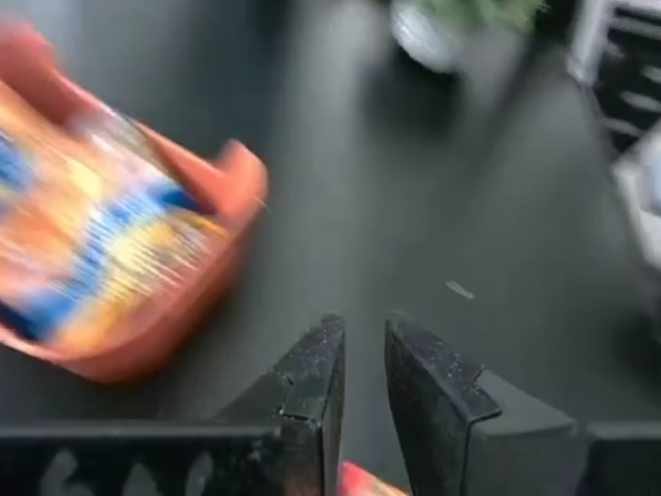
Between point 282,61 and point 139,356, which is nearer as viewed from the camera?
point 139,356

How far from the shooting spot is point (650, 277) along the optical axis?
0.35 meters

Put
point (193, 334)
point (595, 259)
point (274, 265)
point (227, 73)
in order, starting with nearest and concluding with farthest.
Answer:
point (193, 334), point (274, 265), point (595, 259), point (227, 73)

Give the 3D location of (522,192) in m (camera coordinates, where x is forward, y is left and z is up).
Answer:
(0.381, -0.163, 0.047)

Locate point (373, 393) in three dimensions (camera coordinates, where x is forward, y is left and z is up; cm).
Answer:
(26.2, -2.5, -8.6)

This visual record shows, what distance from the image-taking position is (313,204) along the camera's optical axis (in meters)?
0.33

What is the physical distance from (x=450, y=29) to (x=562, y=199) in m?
0.18

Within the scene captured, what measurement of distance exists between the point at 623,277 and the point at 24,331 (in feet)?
1.31

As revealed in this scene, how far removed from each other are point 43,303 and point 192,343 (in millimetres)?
80

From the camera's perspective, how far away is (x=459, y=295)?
0.31 metres

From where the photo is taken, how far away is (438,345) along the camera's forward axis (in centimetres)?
8.5

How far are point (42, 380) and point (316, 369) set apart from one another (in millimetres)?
227

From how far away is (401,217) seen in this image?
341 mm

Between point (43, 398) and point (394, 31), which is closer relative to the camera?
point (43, 398)

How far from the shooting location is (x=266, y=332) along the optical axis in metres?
0.27

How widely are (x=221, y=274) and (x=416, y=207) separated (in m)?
0.16

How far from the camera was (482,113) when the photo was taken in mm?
433

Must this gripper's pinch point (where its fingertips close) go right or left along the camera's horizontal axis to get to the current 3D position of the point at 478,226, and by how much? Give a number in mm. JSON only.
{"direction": "right", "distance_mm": 107}

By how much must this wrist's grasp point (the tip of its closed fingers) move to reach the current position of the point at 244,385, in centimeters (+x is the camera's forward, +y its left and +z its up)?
(14.2, 5.8, -5.8)

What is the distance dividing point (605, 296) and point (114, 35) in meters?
0.47

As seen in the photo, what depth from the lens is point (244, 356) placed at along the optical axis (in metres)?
0.26

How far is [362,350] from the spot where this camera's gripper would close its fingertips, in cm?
17.2

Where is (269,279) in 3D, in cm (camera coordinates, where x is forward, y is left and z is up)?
(29.2, 4.0, -2.0)

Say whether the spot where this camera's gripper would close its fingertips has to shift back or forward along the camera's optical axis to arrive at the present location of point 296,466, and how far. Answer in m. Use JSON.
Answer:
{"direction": "back", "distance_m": 0.073}

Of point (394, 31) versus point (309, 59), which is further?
point (394, 31)

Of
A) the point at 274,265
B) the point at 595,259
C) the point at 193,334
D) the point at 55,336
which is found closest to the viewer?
the point at 55,336

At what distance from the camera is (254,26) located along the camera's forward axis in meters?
0.45
